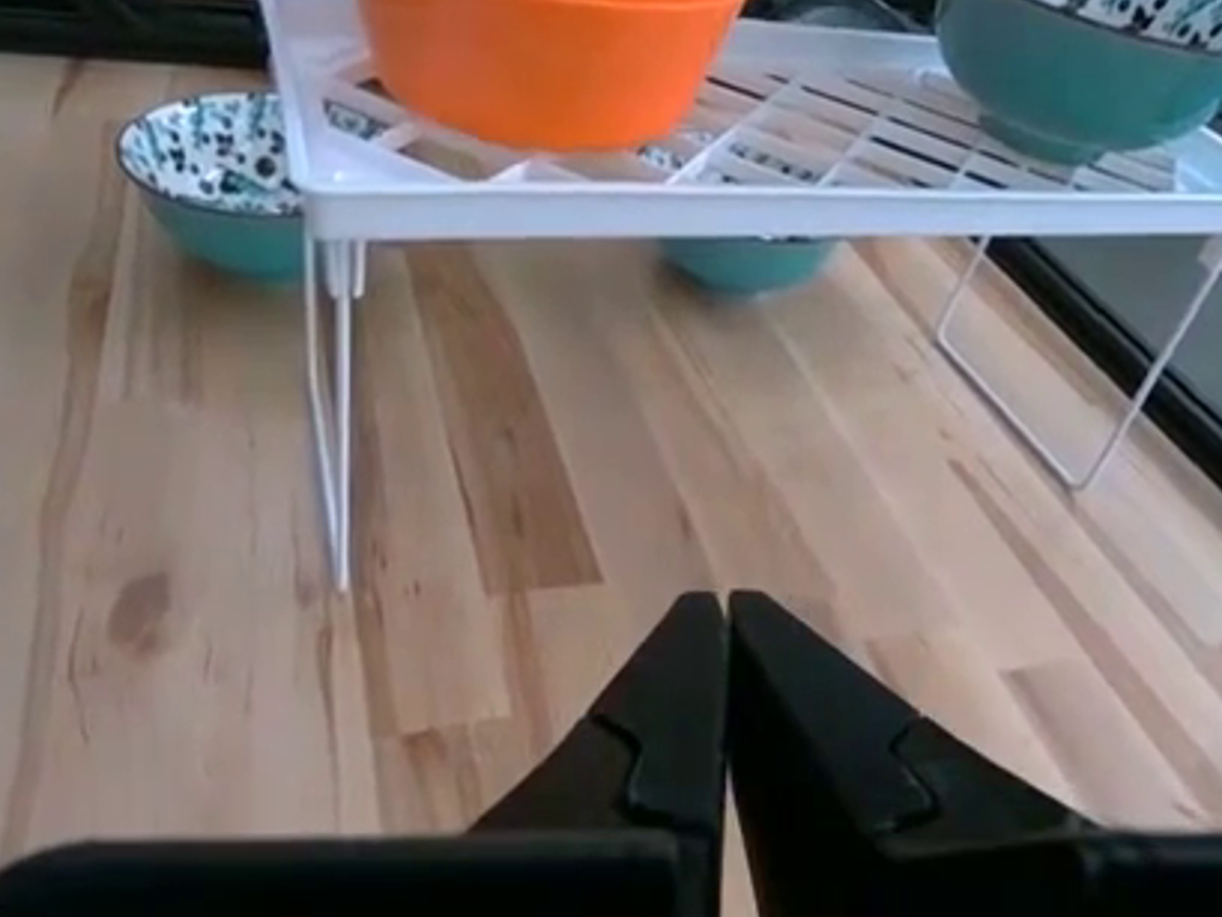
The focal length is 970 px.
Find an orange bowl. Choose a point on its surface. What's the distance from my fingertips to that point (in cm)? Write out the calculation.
Where the fingertips would meet: at (733, 633), depth ~ 10.9 cm
Orange bowl: at (533, 70), depth ~ 24.8 cm
Forward = object depth - fingertip depth = 24.8 - 10.9 = 13.9 cm
Right of the fingertips ~ -3.8 cm
Down from the fingertips ~ -12.1 cm
Distance = sqrt(forward**2 + right**2 + down**2) = sqrt(13.9**2 + (-3.8)**2 + (-12.1)**2) = 18.8 cm
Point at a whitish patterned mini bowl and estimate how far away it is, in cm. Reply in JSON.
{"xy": [1103, 49], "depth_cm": 28.8}
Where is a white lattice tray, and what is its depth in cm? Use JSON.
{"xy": [832, 144], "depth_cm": 32.3}
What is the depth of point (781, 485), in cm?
41.5
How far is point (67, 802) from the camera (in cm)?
26.1
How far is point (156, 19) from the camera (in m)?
0.613
